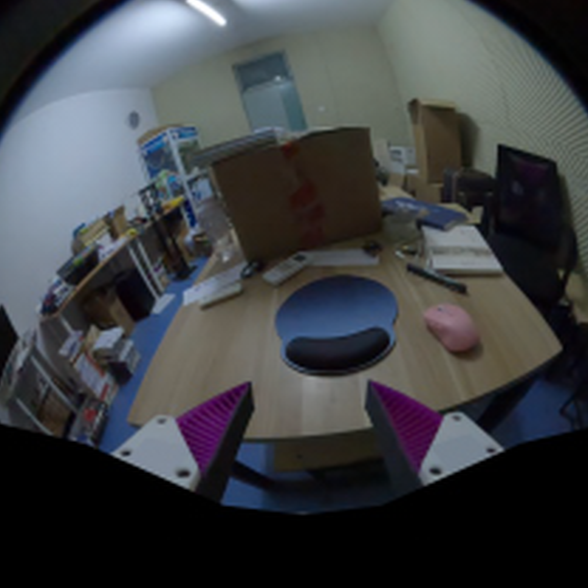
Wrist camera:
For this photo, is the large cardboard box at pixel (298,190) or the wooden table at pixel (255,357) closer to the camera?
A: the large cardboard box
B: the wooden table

B

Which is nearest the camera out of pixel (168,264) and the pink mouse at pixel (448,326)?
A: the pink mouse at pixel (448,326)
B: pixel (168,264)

A

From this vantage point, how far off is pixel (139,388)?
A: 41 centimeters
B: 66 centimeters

A

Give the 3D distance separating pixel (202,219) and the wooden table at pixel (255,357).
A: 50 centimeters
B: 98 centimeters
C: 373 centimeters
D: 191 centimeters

A

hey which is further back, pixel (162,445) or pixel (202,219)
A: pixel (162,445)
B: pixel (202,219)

B

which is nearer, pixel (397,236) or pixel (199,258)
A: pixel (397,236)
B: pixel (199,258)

A

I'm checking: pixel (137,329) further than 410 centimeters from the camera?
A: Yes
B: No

B

